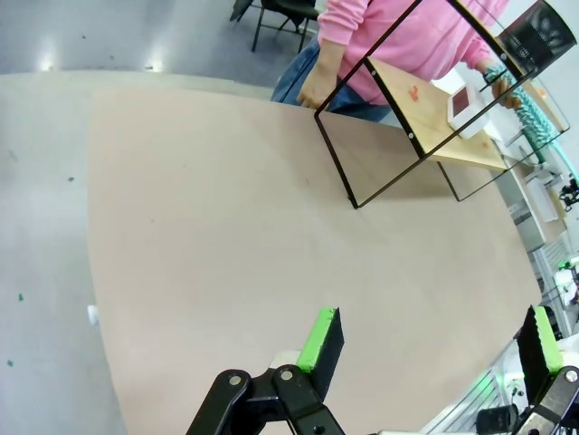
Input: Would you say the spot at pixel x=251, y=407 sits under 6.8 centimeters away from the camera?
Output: no
